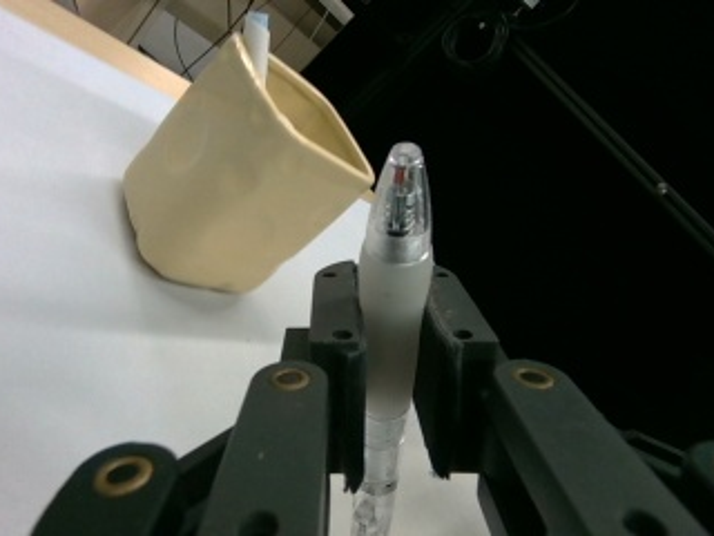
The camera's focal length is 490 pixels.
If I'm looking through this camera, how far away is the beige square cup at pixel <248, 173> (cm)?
21.7

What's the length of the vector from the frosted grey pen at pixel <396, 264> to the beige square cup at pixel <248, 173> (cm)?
14.8

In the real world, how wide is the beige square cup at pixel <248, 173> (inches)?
3.8

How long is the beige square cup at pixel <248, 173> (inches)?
5.5

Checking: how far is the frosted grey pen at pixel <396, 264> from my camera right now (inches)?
3.3

